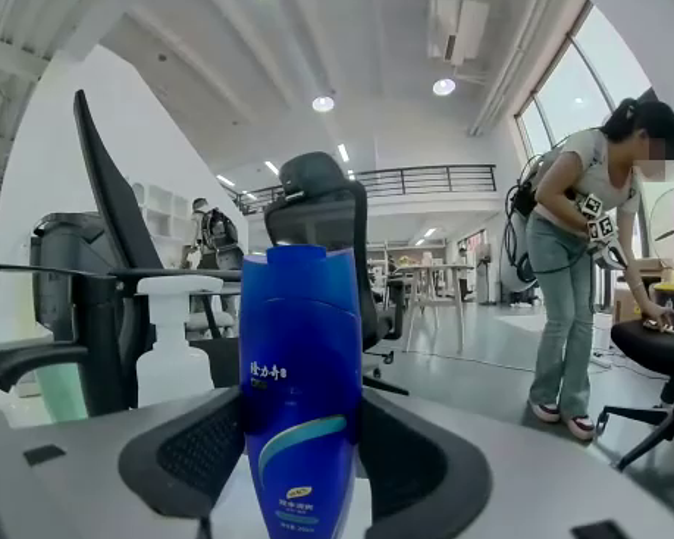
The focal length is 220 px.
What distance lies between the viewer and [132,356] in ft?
0.70

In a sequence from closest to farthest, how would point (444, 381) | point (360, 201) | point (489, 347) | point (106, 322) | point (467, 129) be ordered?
point (106, 322)
point (360, 201)
point (444, 381)
point (489, 347)
point (467, 129)

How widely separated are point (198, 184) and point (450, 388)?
3950 mm

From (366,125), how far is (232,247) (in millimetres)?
5219

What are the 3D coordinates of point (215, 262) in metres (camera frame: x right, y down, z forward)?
(-1.174, -0.084, 1.953)

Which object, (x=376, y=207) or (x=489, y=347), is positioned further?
(x=376, y=207)

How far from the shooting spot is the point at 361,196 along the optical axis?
75.7 cm

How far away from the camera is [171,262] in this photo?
2.37 m

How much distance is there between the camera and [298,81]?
4.54 metres

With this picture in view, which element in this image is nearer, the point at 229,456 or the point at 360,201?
the point at 229,456

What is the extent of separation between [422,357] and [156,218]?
3.23 metres

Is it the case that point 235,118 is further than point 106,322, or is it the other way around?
point 235,118

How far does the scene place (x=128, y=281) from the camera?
197mm

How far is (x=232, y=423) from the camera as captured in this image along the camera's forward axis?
0.233ft

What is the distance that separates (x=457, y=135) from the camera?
16.482ft

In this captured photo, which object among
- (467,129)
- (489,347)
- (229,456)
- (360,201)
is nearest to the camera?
(229,456)

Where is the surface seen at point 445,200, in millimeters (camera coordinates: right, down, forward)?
(2705, -1711, 5273)

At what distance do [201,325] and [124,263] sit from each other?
3.016 ft

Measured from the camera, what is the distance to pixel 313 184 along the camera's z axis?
815 mm

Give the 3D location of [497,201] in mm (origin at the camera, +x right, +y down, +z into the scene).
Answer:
(3984, -1690, 4953)

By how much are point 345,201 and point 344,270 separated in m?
0.74

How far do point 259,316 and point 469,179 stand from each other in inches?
259.01

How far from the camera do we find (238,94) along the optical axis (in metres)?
4.65
